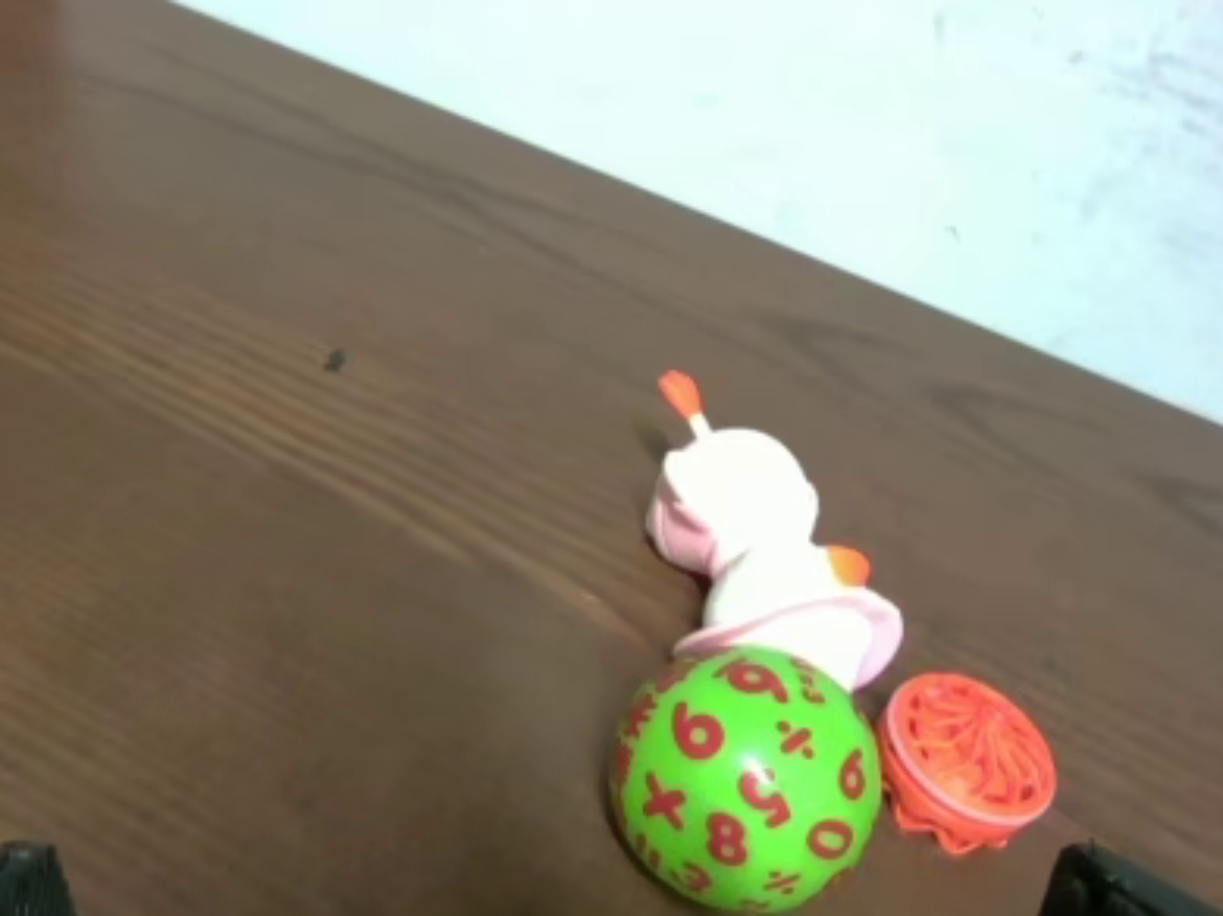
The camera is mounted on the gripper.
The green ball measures 6.3 cm across.
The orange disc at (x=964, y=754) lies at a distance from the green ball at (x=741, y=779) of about 10.5 cm.
